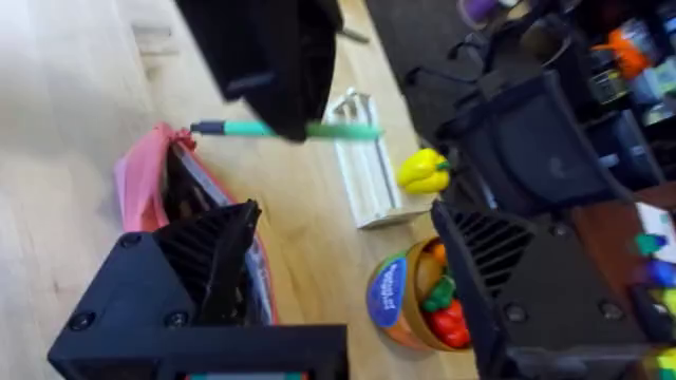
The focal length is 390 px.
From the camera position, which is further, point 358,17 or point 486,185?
point 486,185

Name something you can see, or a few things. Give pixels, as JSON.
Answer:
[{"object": "pen", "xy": [255, 130]}]

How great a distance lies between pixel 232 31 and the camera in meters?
0.155

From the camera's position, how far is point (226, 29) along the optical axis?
154mm

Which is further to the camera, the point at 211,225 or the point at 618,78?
the point at 618,78

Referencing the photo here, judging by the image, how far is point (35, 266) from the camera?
0.331 meters

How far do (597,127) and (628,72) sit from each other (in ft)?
3.195

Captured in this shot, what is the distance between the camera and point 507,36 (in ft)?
7.019

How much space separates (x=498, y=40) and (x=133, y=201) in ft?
7.117

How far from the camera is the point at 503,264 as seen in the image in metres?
0.133

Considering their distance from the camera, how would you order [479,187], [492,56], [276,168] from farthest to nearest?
[492,56]
[479,187]
[276,168]

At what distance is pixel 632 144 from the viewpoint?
7.595 feet

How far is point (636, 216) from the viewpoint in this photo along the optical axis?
1.456 metres

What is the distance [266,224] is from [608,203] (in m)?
1.378

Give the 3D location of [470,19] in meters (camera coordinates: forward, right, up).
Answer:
(2.895, 0.959, 1.239)

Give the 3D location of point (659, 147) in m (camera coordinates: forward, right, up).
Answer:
(2.624, 2.156, 0.254)

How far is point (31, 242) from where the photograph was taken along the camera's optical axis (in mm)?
335

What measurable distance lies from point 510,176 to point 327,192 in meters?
1.075
